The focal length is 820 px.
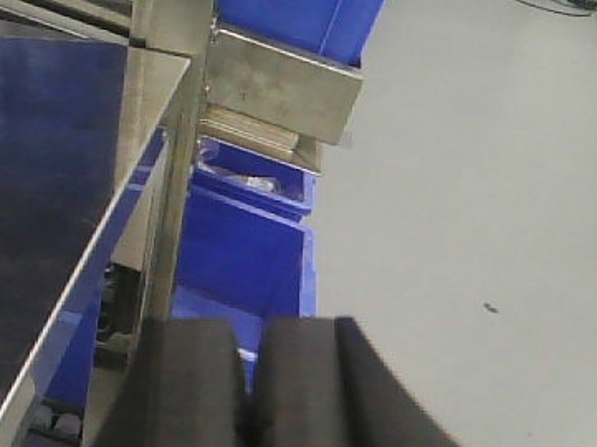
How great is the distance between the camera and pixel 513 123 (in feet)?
9.62

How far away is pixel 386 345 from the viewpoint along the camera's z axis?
1.70 metres

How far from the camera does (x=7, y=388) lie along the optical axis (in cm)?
29.9

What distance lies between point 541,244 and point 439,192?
0.31m

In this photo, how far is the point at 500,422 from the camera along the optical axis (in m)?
1.56

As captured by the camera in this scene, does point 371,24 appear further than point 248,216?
No

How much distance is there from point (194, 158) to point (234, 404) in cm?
59.4

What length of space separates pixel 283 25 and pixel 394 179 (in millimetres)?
1711

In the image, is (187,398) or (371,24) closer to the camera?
(187,398)

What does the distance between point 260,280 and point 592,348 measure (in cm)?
90.1

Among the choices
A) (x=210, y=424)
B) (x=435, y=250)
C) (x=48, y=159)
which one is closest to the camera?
(x=210, y=424)

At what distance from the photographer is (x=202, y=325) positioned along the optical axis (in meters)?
0.11

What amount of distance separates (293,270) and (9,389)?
912mm

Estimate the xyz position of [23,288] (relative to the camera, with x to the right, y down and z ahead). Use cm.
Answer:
(-11.8, 2.8, 34.9)

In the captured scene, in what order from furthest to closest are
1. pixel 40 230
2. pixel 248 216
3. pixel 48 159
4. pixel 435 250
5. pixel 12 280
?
pixel 435 250, pixel 248 216, pixel 48 159, pixel 40 230, pixel 12 280

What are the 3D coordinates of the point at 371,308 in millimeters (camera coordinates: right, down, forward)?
(154, 181, 1790)

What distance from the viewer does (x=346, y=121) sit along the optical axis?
700 mm

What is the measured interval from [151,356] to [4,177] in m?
0.35

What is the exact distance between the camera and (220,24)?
677mm

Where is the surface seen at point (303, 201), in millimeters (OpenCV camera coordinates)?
(7, -35, 1275)

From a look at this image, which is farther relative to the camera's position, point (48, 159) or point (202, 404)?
point (48, 159)

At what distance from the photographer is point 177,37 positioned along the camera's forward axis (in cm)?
62.0

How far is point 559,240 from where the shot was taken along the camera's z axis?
221.6 centimetres
